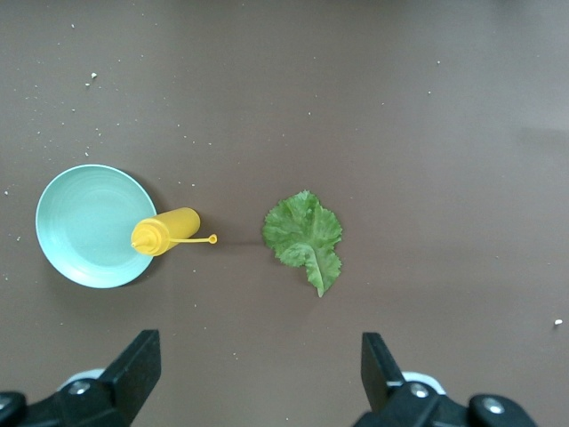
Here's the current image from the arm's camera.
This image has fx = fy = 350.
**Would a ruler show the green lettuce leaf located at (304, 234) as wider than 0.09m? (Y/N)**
Y.

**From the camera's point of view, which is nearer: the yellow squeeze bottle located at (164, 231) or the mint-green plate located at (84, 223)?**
yellow squeeze bottle

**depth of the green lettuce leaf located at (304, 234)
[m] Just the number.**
0.548

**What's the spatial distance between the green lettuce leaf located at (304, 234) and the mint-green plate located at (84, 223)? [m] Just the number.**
0.360

